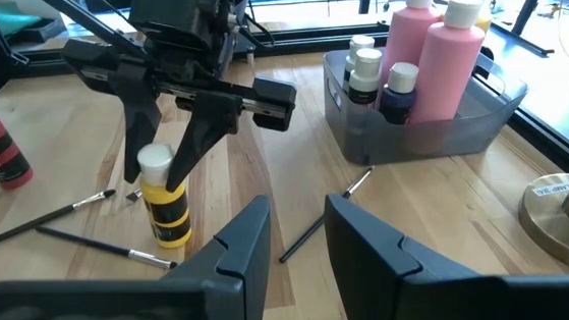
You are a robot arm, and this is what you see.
Prompt: Relative to the white cap located at [155, 157], does the gripper go toward or away from it when sliding slightly left in the camera's view? Format: JSON
Response: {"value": "toward"}

Prompt: Sliding the camera sideways to centre the grey rectangular tray located at [428, 130], which way should it move, left or right? Format: JSON
Response: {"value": "right"}

